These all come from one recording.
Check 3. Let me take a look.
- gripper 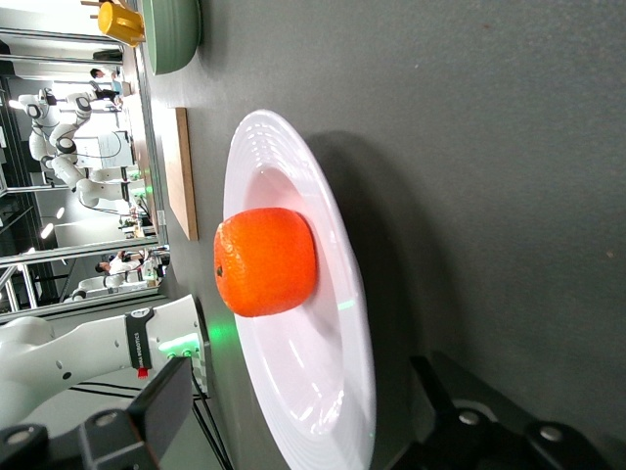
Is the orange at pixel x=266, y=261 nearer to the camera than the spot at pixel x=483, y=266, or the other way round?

The spot at pixel x=483, y=266.

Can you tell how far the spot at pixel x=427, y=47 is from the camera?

137mm.

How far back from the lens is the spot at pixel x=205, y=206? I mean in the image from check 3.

580mm.

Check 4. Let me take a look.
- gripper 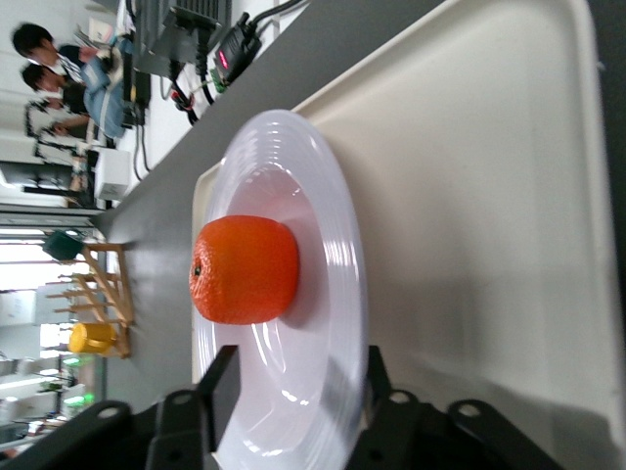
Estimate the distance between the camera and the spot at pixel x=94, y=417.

106mm.

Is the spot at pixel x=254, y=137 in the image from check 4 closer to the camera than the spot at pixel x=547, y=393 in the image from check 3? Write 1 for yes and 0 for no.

0

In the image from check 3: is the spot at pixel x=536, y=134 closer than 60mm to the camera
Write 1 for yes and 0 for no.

0

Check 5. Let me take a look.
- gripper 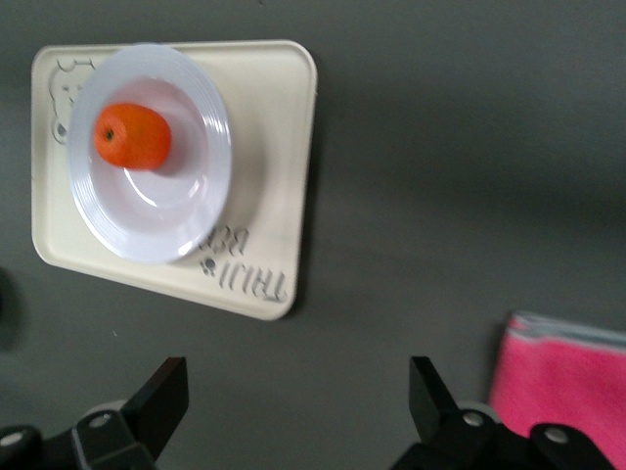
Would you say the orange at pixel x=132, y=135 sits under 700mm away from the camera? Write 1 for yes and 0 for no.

1

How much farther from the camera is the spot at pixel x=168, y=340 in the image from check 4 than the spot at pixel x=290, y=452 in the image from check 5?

144mm.

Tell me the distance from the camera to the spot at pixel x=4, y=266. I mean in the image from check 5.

542mm.

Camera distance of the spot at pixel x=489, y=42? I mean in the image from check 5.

300mm.

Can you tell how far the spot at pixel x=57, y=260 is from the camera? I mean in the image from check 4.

946mm.

